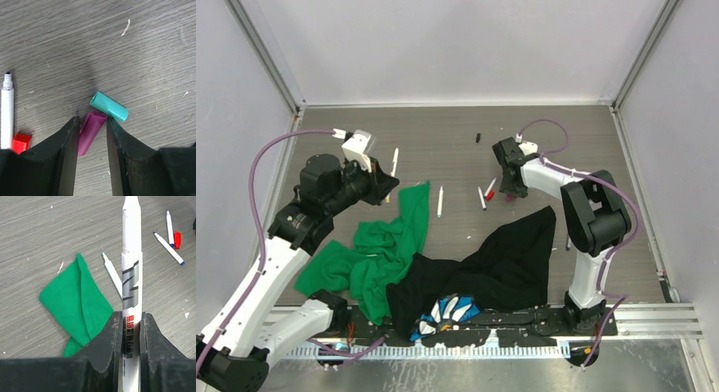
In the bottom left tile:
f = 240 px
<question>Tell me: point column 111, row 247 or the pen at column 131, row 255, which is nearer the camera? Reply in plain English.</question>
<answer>Closer: the pen at column 131, row 255</answer>
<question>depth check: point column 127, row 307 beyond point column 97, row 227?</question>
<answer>nope</answer>
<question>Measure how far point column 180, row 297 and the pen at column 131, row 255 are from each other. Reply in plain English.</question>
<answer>Best guess: 35 centimetres.</answer>
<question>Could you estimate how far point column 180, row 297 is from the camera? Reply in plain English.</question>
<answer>About 43 centimetres.</answer>
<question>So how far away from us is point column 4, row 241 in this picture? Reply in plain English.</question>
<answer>Roughly 43 centimetres.</answer>
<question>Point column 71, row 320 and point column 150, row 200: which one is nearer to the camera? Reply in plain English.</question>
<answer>Point column 71, row 320, by the look of it.</answer>
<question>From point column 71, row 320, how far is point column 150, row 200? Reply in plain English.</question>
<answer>About 30 centimetres.</answer>
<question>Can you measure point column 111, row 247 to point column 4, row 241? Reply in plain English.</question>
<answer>Approximately 18 centimetres.</answer>
